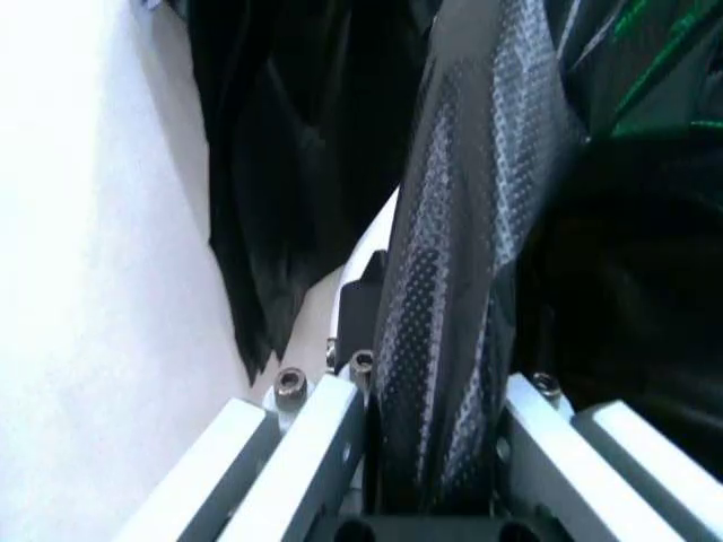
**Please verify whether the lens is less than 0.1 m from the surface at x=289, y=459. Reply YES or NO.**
YES

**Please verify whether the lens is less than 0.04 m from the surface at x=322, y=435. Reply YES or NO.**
NO

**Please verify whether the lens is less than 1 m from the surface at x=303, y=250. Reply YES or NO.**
YES

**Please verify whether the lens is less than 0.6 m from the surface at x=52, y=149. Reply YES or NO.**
YES

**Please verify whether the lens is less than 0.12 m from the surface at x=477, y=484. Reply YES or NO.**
YES

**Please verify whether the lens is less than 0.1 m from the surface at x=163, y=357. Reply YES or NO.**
NO

